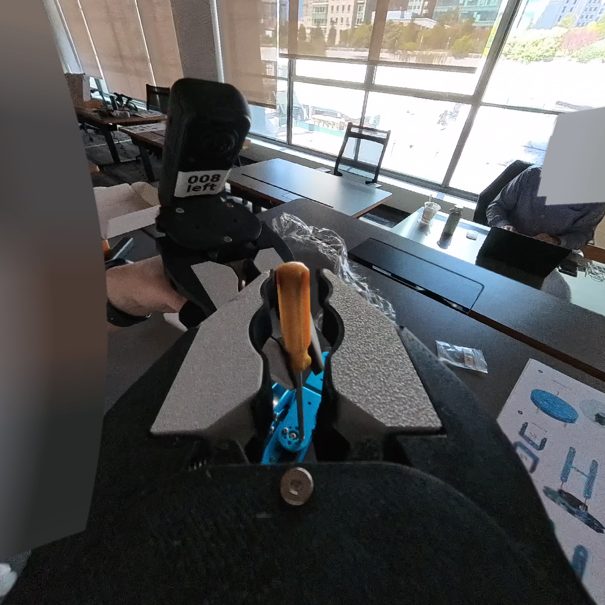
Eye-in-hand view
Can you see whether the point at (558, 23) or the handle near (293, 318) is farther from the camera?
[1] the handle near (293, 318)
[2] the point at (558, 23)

[2]

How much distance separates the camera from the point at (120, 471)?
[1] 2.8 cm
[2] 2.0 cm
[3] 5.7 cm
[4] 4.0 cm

[3]

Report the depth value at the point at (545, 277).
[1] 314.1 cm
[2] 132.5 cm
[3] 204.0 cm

[2]

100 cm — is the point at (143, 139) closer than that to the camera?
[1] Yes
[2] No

[2]

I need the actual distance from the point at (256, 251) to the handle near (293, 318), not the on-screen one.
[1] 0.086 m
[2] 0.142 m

[1]

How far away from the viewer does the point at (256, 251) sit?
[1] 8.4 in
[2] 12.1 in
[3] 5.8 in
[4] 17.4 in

[1]

